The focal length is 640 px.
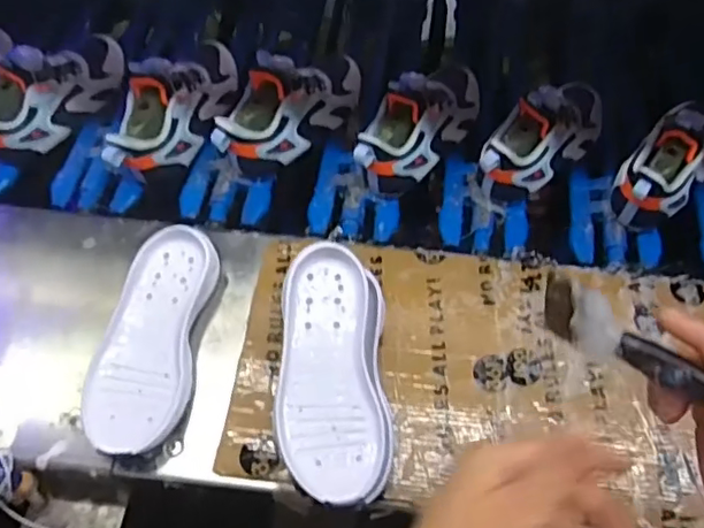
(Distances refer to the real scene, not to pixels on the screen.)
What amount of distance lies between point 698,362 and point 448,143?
1.392 ft

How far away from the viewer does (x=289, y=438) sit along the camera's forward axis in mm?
503

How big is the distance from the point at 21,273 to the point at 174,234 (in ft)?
0.50

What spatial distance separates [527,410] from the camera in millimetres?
535

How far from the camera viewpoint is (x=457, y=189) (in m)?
0.68

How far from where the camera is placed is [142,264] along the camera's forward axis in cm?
59.6

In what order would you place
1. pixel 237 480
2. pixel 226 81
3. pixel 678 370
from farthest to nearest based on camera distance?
1. pixel 226 81
2. pixel 237 480
3. pixel 678 370

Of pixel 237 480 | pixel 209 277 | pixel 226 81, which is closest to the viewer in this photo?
pixel 237 480

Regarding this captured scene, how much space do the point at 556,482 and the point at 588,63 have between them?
63.9cm

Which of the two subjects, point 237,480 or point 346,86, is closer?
point 237,480

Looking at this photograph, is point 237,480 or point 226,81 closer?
point 237,480

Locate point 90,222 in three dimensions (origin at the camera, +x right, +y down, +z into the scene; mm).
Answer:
(-253, -41, 645)

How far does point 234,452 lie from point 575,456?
0.31m

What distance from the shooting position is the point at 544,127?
0.61 m

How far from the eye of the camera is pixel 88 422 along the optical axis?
534mm

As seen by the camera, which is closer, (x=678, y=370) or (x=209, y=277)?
(x=678, y=370)

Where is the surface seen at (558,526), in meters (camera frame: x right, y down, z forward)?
(0.114, 0.145, 0.348)

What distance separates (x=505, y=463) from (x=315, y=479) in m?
0.21

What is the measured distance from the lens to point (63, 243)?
0.64 metres

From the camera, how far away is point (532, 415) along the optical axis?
532 millimetres

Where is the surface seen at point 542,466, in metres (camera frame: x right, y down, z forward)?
(0.094, 0.099, 0.310)

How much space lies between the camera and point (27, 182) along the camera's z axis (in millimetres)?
707

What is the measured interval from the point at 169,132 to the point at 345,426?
13.90 inches
